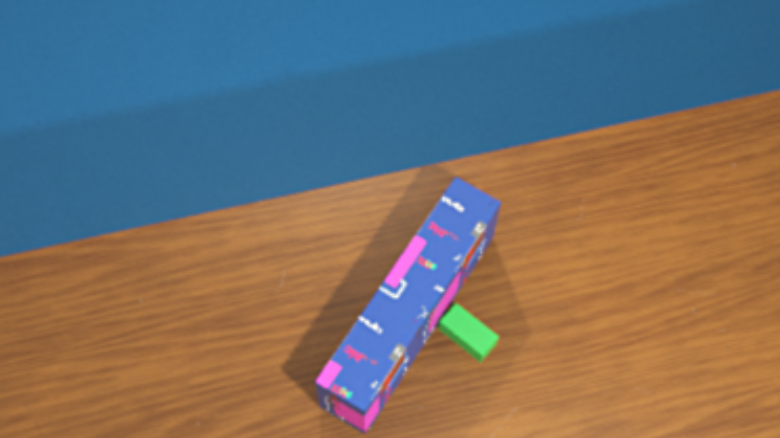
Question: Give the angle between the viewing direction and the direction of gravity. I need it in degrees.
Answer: 26

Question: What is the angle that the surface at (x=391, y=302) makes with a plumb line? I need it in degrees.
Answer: 90

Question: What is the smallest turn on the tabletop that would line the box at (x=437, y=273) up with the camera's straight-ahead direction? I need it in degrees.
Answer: 31

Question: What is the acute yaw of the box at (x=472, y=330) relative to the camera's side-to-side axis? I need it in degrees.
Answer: 41

